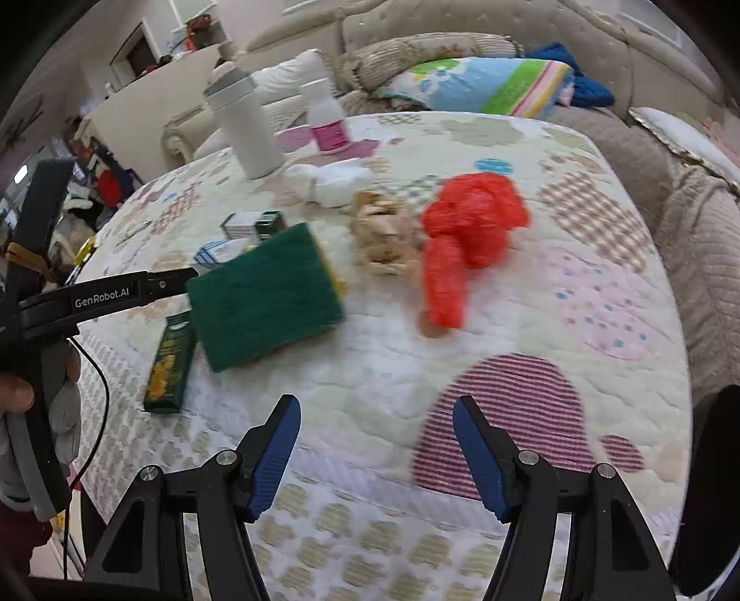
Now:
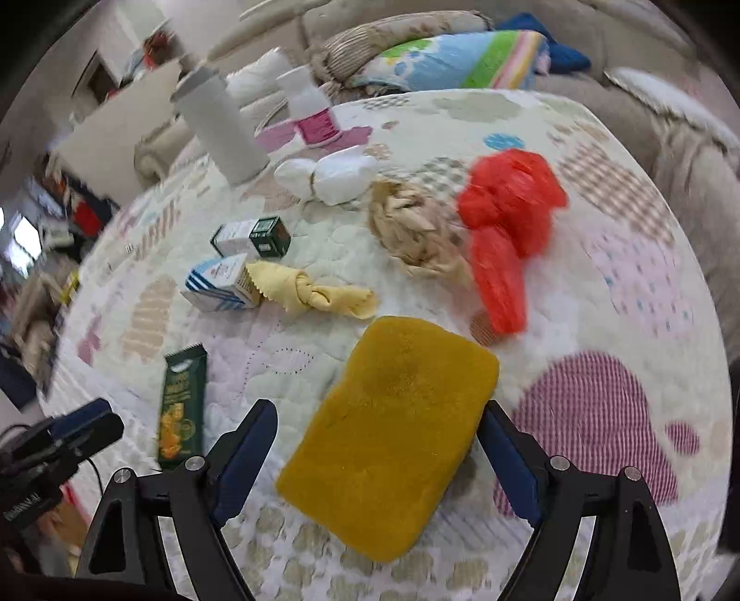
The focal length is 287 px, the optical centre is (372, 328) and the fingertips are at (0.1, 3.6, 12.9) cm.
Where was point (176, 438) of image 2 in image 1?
[163, 383]
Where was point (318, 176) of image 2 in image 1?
[319, 181]
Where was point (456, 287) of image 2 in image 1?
[411, 285]
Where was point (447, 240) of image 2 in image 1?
[409, 245]
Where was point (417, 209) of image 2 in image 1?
[388, 216]
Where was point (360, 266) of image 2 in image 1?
[338, 261]
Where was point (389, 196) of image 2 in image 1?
[367, 204]
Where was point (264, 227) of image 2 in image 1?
[267, 219]
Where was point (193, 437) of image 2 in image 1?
[178, 383]
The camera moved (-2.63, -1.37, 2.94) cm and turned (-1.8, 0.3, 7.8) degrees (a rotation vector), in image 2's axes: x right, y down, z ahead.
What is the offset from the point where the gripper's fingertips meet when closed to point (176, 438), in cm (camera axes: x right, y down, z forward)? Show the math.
Same point in image 1: (163, 383)
Lens distortion: too large to triangulate
Estimated depth ≈ 14.7 cm
Right of the camera ≈ -13.0 cm
Down from the camera ≈ 7.2 cm
From the fingertips = (right, down, depth) - fingertips = (-13.0, 7.2, 14.7) - (0.1, 3.6, 12.9) = (-13.1, 3.6, 1.8) cm
Between the fingers? no
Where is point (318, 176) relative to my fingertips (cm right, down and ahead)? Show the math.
Same point in image 1: (319, 181)
Lens distortion: too large to triangulate
Estimated depth ≈ 19.8 cm
Right of the camera ≈ -4.2 cm
Down from the camera ≈ -11.9 cm
From the fingertips = (right, down, depth) - fingertips = (-4.2, -11.9, 19.8) - (0.1, 3.6, 12.9) = (-4.3, -15.5, 6.9) cm
Between the fingers? no
